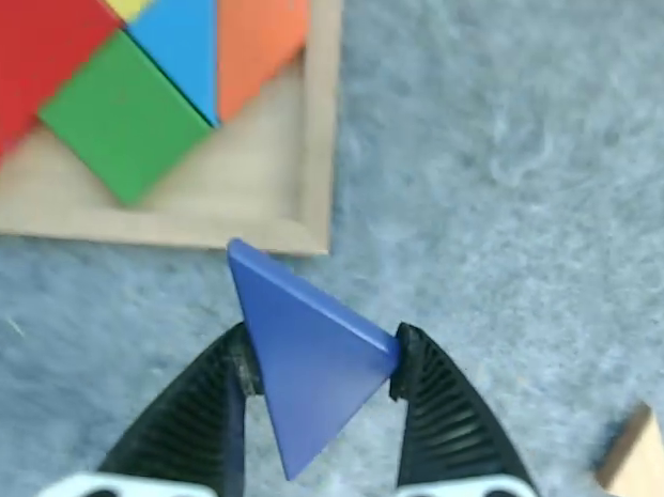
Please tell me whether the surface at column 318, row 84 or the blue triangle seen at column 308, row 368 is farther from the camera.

It would be the surface at column 318, row 84.

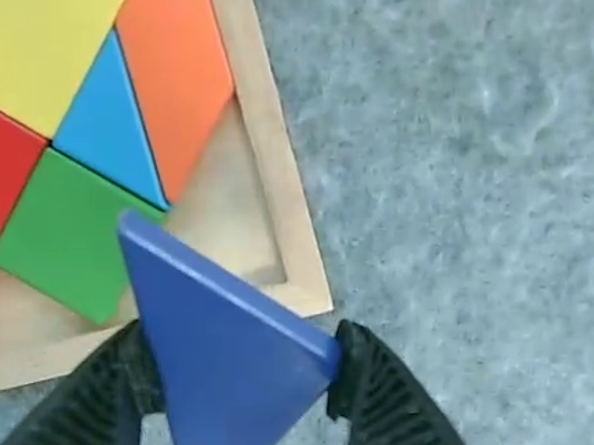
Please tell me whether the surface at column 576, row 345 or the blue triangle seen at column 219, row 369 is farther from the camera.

It would be the surface at column 576, row 345.

